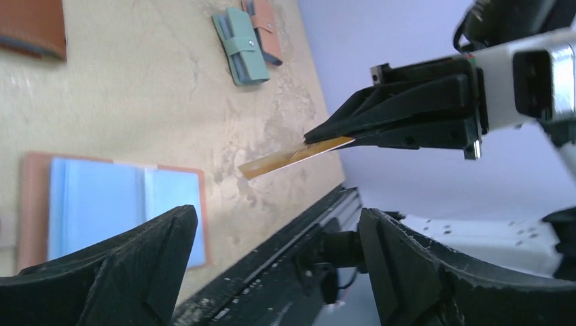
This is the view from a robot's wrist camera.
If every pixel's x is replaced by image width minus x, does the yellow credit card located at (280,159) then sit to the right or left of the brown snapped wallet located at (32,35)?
left
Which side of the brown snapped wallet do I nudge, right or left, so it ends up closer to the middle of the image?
left
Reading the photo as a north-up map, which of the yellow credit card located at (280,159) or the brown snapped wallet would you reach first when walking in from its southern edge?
the yellow credit card
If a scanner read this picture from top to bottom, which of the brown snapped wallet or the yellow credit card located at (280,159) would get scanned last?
the yellow credit card
